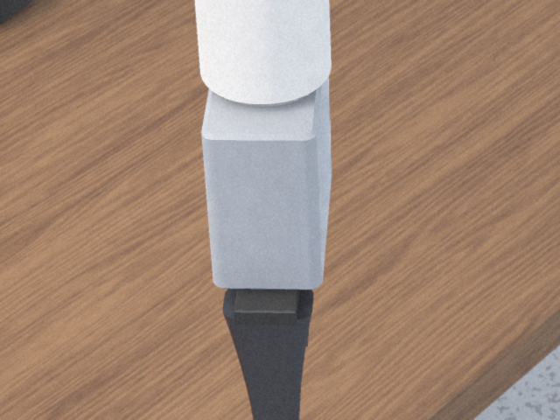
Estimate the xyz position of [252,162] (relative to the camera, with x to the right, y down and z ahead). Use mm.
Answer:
(-8, -15, 621)

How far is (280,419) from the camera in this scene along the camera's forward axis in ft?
2.260

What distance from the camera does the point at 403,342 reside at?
92.0cm

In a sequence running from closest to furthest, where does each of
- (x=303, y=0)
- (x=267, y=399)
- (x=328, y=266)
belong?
(x=303, y=0) → (x=267, y=399) → (x=328, y=266)

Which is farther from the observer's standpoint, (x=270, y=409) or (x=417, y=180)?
(x=417, y=180)

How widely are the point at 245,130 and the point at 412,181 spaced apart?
0.401 metres

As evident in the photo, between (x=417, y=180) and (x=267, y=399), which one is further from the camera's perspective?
(x=417, y=180)

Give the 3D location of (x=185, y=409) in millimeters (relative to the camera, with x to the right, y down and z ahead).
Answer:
(-41, 87, 885)

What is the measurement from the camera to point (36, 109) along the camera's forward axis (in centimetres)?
105.4

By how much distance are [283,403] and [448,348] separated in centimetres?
24.6

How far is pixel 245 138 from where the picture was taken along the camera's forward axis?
0.616 metres

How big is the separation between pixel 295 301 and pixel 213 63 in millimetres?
82

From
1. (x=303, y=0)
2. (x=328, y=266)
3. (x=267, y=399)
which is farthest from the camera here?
(x=328, y=266)

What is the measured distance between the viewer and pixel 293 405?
2.241ft

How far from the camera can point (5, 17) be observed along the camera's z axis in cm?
110.8

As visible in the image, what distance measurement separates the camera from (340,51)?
1098 millimetres

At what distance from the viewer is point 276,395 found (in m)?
0.680

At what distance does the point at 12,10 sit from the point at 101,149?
0.126 m

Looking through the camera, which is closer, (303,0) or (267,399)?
(303,0)

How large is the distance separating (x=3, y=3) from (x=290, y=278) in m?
0.498

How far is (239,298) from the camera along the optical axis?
0.649 m

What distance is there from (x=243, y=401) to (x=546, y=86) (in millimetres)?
285

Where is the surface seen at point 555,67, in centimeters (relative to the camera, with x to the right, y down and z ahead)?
(14.7, -7.6, 108.8)
